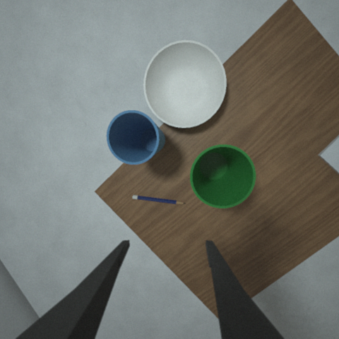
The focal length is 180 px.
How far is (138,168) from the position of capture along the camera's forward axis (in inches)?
13.56

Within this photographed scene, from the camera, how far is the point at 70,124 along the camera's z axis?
35.1cm

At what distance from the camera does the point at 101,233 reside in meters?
0.375

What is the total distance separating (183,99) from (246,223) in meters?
0.253

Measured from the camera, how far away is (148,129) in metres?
0.327

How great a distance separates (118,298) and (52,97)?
42.4cm

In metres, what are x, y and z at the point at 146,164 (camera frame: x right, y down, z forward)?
(-0.042, -0.009, 0.341)

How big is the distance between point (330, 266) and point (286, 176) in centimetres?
19.3

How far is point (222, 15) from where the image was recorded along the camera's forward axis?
0.288m

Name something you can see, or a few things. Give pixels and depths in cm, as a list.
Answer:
- bowl (184, 83): 30.7 cm
- pencil (157, 200): 34.0 cm
- cup (222, 176): 31.9 cm

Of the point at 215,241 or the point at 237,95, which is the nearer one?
the point at 237,95

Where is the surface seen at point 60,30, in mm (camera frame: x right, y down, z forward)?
(-189, -243, 329)

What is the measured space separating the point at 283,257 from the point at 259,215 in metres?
0.096

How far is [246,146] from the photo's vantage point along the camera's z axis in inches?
12.22

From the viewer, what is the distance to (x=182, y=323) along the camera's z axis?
14.93 inches

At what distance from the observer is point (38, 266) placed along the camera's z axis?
407mm
